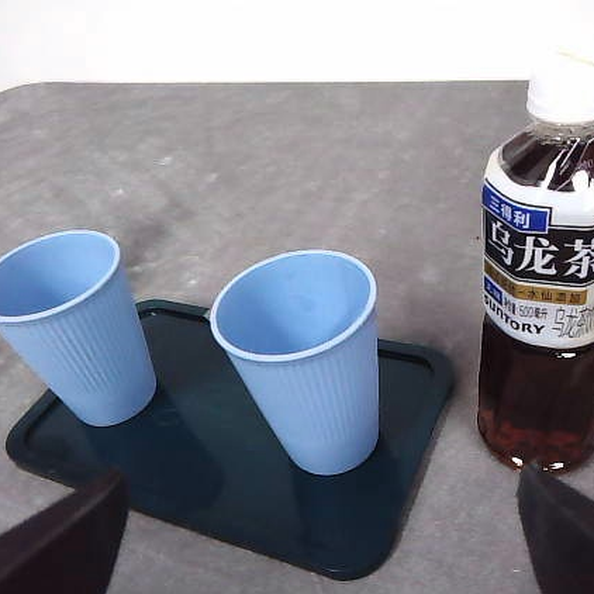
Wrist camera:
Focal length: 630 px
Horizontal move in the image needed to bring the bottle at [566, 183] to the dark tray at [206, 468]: left.
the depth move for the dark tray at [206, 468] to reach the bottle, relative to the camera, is closer
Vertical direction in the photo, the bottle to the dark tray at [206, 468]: down.
